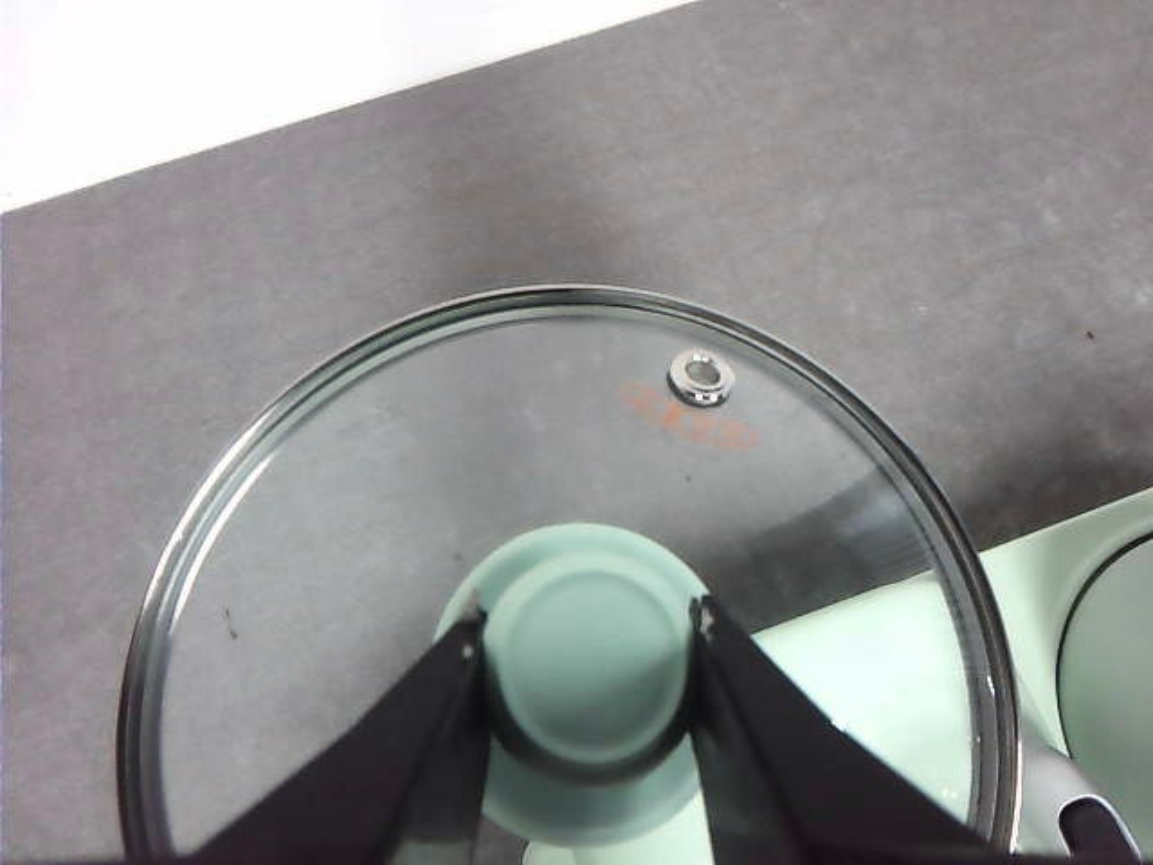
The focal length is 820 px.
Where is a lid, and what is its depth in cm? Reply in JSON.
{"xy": [498, 415], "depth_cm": 16.6}
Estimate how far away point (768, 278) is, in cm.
44.5
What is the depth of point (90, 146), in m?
0.454
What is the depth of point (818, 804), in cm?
7.2
